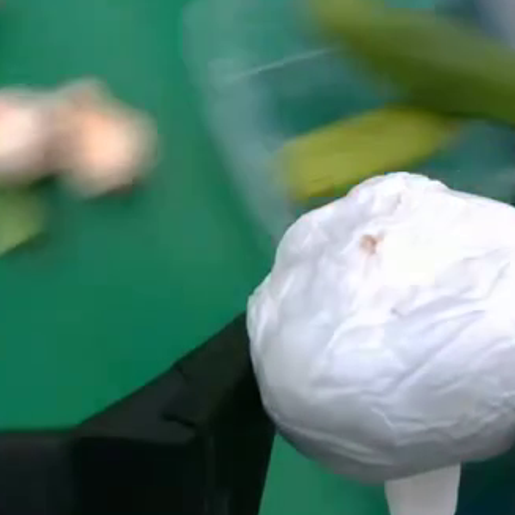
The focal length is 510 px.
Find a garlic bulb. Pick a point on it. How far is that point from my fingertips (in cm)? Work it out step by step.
Where the fingertips would meet: pixel (379, 329), depth ~ 10.9 cm
Garlic bulb: pixel (405, 323), depth ~ 7.2 cm
Forward = object depth - fingertip depth = 7.2 - 10.9 = -3.7 cm
Right of the fingertips ~ 0.0 cm
Down from the fingertips ~ -0.7 cm
Straight-line distance = sqrt(forward**2 + right**2 + down**2) = sqrt((-3.7)**2 + 0.0**2 + (-0.7)**2) = 3.8 cm
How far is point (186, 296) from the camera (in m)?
0.294
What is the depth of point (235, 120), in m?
0.311
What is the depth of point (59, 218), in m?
0.275
